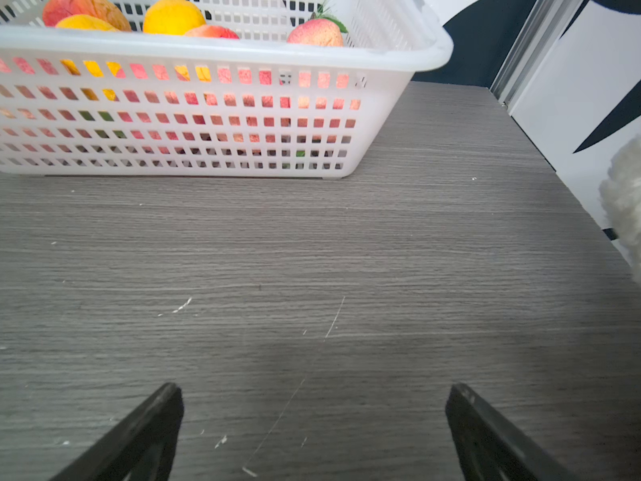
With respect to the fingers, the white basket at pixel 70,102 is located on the left.
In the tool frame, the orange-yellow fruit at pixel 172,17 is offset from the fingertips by 0.12 m left, 0.14 m up and 0.19 m forward.
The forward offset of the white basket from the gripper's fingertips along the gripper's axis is 0.11 m.
